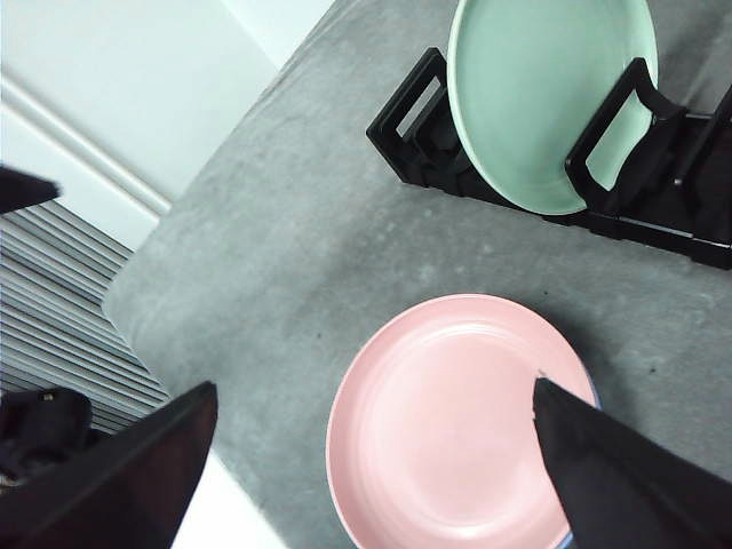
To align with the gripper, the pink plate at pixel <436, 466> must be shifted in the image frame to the left.
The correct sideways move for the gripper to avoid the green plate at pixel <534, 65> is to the left.
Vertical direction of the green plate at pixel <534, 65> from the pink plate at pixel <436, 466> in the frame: up
